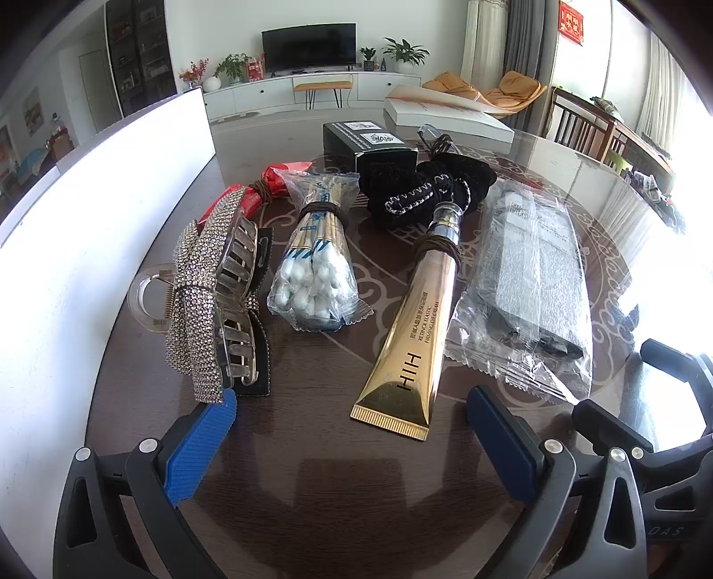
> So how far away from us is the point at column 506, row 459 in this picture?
Approx. 70 mm
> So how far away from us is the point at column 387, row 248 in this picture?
Approx. 171 mm
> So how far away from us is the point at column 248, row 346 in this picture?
Approx. 114 mm
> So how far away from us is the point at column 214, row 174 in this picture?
Approx. 250 mm
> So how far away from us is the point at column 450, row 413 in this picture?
Approx. 110 mm
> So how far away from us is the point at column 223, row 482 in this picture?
Approx. 91 mm
